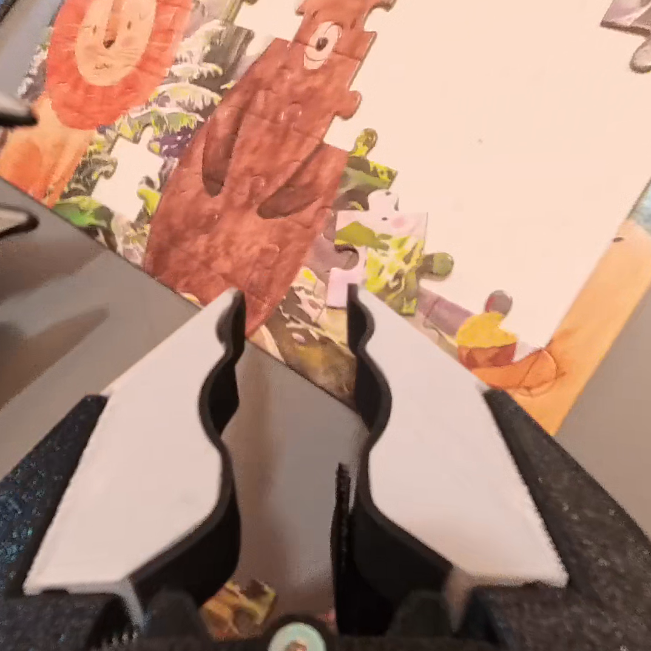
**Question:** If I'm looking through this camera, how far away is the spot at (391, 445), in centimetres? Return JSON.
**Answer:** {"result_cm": 8.2}

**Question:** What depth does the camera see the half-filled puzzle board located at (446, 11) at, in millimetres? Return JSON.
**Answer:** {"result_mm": 174}

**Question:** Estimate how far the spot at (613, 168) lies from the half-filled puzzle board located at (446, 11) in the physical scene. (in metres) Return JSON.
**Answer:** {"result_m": 0.080}

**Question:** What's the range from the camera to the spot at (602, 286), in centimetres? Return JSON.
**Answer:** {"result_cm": 14.5}

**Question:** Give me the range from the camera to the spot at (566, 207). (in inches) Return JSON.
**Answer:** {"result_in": 6.0}

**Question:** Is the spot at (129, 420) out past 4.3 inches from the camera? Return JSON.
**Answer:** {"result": false}

